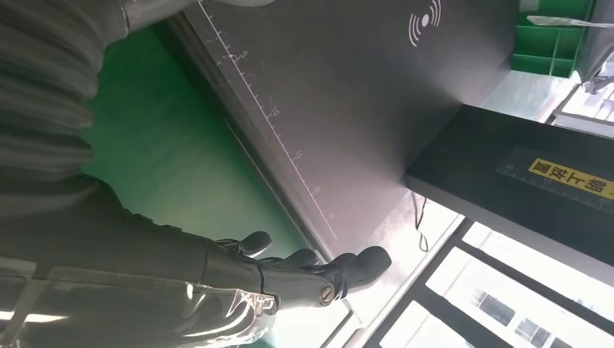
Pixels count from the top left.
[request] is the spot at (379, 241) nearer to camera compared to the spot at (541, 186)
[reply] No.
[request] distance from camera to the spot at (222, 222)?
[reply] About 28.8 cm.
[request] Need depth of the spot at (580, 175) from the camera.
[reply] About 29.4 cm.
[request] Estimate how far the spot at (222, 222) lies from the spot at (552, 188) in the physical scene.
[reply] About 31.6 cm.
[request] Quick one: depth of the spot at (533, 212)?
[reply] About 29.3 cm.
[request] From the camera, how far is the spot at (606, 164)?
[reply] About 29.0 cm.
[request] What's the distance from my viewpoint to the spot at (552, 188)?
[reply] About 29.7 cm.
